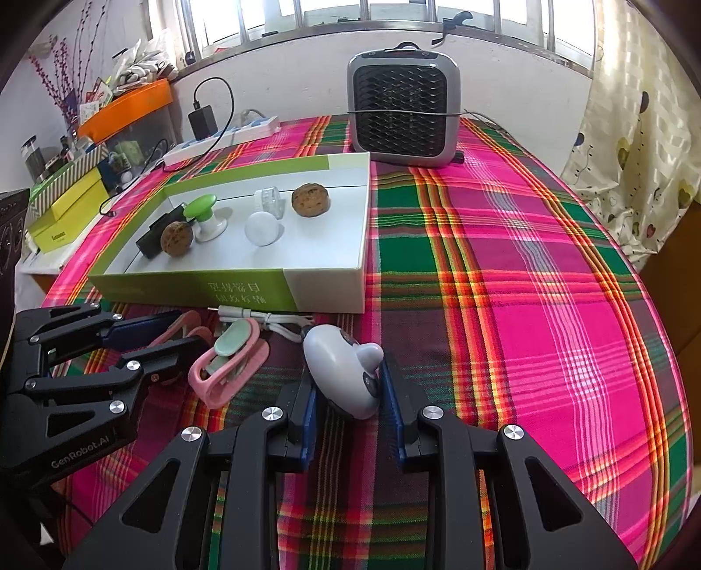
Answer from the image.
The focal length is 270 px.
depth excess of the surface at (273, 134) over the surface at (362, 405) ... 12 inches.
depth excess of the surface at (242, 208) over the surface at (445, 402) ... 5 inches.
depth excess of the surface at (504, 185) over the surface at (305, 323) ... 4 inches.
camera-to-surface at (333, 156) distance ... 8 inches.
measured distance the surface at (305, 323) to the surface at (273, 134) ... 17 inches.
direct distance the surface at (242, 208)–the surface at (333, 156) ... 4 inches.
